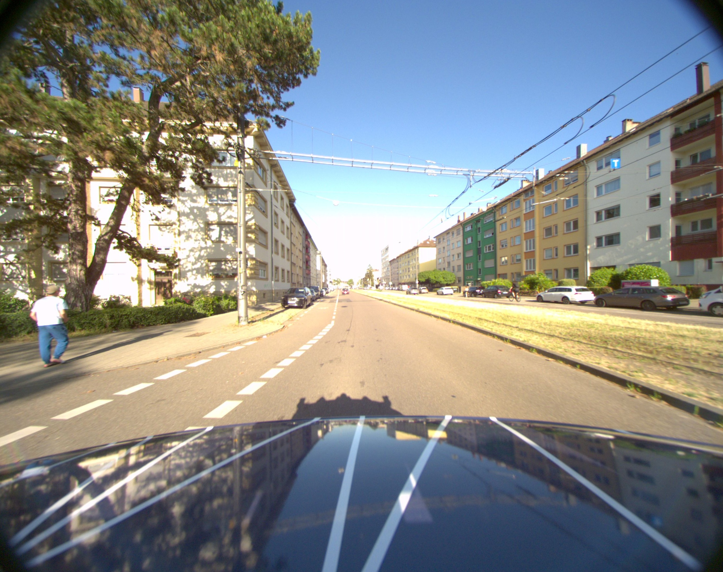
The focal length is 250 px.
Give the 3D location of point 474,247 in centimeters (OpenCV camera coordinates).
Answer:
(2305, -852, 5253)

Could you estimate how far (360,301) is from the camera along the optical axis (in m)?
27.3

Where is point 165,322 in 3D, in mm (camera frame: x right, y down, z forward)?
(-8279, 1398, 10662)

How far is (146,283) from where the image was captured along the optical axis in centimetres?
2125

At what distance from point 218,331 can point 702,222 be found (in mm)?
37051

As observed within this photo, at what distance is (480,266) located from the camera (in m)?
51.5

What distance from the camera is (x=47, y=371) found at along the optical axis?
17.9ft

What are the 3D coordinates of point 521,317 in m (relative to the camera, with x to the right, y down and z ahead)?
(6.27, 1.12, 10.04)

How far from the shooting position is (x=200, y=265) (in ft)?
69.4

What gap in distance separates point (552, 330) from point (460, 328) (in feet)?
8.31

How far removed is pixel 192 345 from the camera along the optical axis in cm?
769

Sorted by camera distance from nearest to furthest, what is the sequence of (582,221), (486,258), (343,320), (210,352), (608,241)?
(210,352) → (343,320) → (608,241) → (582,221) → (486,258)

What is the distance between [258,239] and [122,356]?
57.2ft

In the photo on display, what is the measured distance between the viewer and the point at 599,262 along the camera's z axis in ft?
89.4

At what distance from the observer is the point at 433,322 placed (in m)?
9.98

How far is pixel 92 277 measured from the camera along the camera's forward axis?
1078cm

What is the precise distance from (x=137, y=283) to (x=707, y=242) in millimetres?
44687

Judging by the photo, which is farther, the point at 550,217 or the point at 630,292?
the point at 550,217

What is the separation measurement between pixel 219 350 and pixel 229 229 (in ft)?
56.9

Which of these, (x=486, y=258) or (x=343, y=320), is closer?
(x=343, y=320)

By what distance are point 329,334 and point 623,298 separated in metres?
19.9

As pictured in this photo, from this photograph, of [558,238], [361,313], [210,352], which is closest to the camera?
[210,352]

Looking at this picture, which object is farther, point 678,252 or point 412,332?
point 678,252
